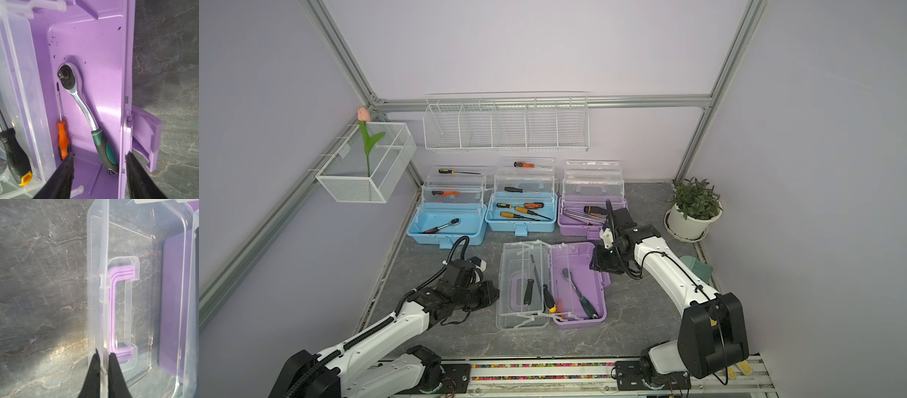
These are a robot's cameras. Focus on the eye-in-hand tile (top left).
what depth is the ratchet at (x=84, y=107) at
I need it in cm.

17.6

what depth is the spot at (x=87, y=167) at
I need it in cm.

21.9

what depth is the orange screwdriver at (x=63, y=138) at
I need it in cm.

21.0

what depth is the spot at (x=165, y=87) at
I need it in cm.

15.2

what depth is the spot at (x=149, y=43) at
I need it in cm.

14.3

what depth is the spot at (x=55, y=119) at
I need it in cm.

20.7

